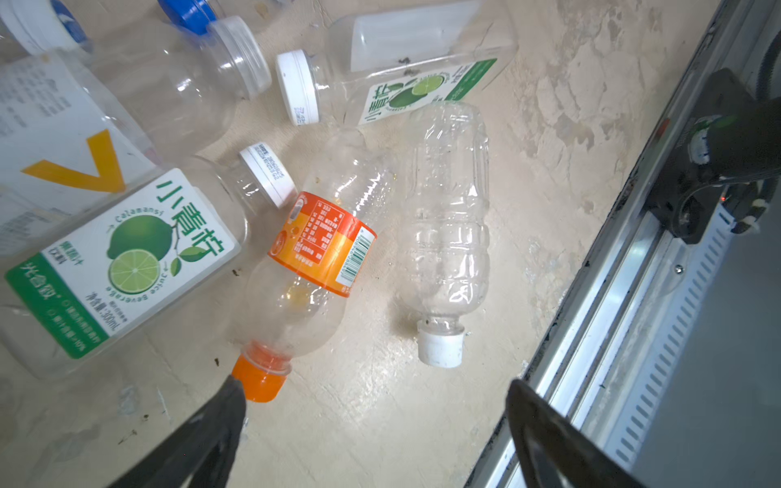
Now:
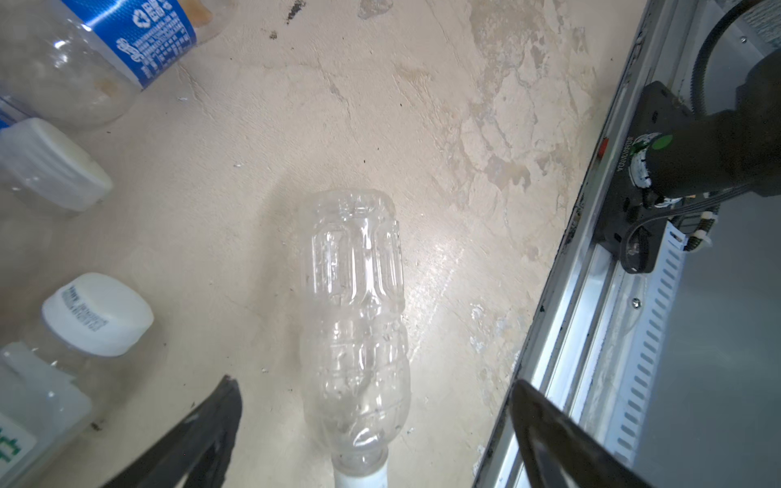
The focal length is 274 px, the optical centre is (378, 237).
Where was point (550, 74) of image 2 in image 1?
[623, 48]
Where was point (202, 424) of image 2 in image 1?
on the gripper
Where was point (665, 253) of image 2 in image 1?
[712, 230]
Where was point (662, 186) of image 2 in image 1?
[719, 164]
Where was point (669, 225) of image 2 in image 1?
[719, 206]
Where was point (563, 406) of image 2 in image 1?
[599, 346]
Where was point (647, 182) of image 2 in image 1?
[705, 159]
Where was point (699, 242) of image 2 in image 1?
[748, 227]
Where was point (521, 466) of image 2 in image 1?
[557, 387]
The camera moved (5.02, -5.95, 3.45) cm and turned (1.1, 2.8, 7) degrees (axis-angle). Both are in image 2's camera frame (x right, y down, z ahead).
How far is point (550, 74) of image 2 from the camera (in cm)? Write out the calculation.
Same point in image 1: (623, 48)
Lens distortion: small, but non-square pixels can throw off triangulation
Depth ~ 26.8 cm
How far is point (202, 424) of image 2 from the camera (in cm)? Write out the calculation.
Same point in image 1: it moves with the camera, so can't triangulate
Depth ~ 7.4 cm
